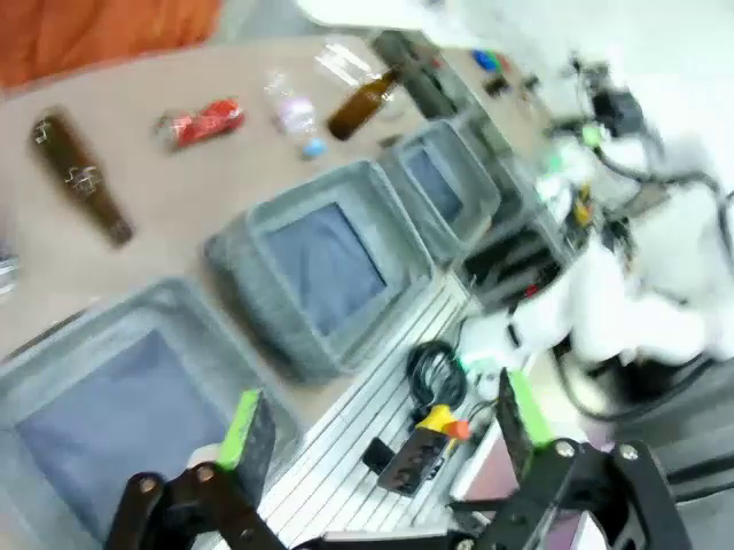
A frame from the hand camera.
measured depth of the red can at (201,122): 49.9 centimetres
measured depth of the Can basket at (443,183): 92.4 centimetres
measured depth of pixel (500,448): 87.3 centimetres
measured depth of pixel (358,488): 67.3 centimetres
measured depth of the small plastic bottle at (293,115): 67.2 centimetres
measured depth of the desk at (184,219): 48.4 centimetres
